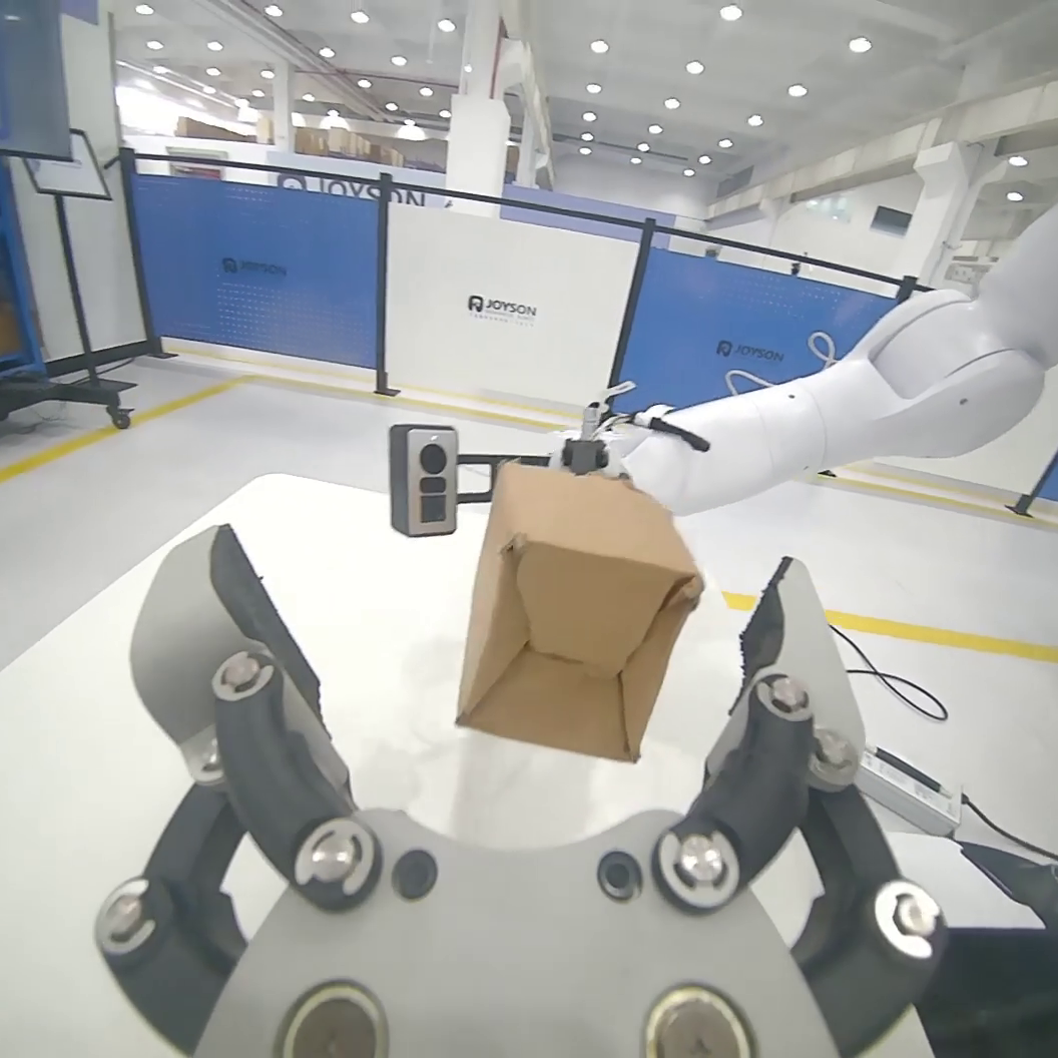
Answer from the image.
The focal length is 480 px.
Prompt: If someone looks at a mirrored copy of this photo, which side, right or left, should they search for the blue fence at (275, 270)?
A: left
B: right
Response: B: right

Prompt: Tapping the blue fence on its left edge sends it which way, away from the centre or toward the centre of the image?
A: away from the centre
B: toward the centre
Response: B: toward the centre

